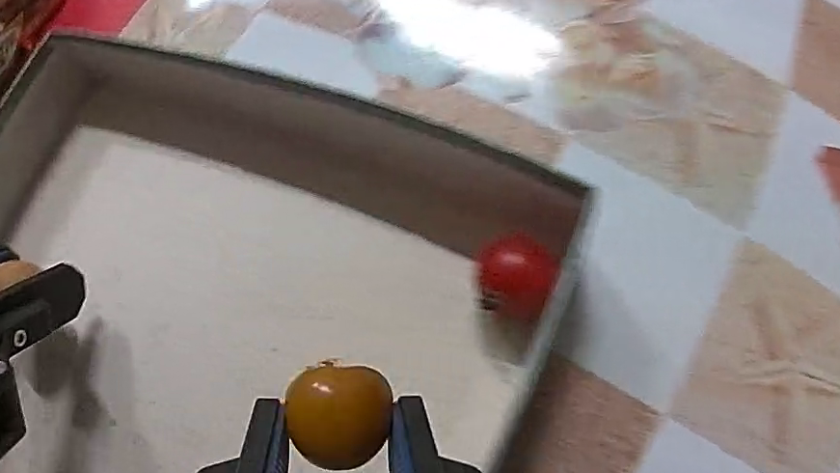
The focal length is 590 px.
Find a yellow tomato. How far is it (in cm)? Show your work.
Position in the image: (338, 417)
Edge pixels: (330, 470), (342, 362)
Size in the image = sqrt((342 - 330)**2 + (470 - 362)**2) = 109 px
True size ~ 2.2 cm
Distance from the camera = focal length * true size / size in the image = 590 * 2.2 / 109 = 11.9 cm
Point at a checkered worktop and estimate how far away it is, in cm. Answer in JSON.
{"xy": [688, 16], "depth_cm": 17.9}
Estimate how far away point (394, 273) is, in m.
0.18
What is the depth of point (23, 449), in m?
0.19
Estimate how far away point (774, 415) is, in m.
0.14
